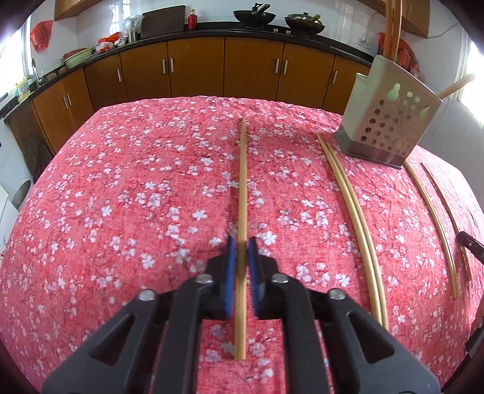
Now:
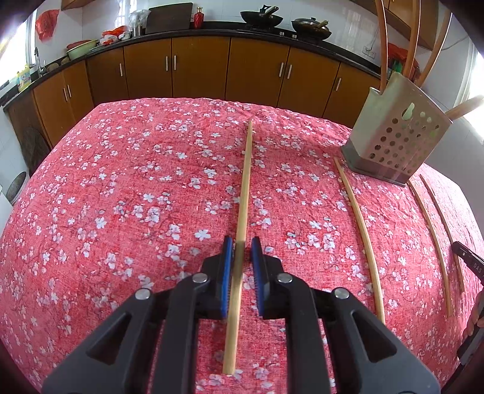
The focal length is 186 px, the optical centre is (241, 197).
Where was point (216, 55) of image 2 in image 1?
[212, 56]
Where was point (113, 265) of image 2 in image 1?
[117, 247]
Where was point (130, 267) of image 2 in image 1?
[133, 247]
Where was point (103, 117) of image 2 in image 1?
[105, 119]
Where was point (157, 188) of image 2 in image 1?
[158, 177]
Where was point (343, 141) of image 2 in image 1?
[336, 127]
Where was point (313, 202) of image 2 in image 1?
[305, 183]
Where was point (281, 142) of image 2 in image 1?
[274, 131]
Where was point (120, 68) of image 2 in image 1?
[118, 73]
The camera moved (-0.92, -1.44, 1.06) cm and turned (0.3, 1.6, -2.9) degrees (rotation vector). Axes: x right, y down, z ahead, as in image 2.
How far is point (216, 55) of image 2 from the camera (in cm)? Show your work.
Same point in image 1: (212, 56)
Lens distortion: too large to triangulate
Estimated depth ≈ 91.6 cm
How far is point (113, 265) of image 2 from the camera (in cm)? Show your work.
Same point in image 1: (117, 247)
Lens distortion: too large to triangulate
Estimated depth ≈ 10.4 cm
